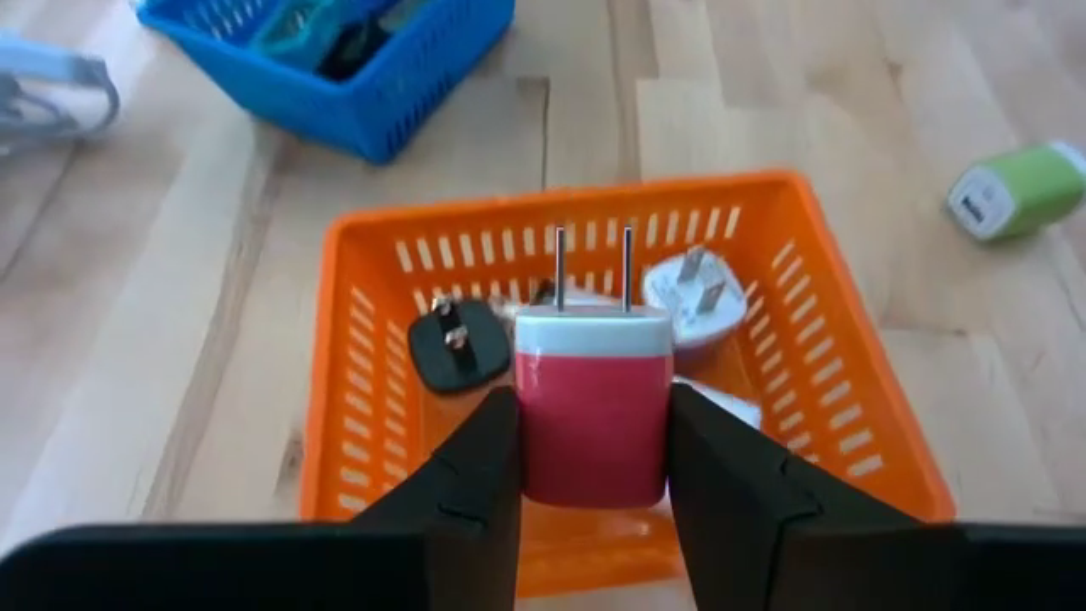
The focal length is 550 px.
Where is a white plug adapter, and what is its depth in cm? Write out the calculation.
Location: (691, 287)
Edges: (670, 258), (720, 336)
Span in pixels = √((720 − 670)² + (336 − 258)²) = 93 px
Physical span ≈ 2.9 cm
Depth = focal length × physical span / span in pixels = 550 × 2.9 / 93 = 17.2 cm
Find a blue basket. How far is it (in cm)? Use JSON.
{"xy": [360, 116], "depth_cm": 21.6}
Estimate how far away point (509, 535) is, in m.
0.078
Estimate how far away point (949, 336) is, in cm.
20.5
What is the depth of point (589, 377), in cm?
9.0
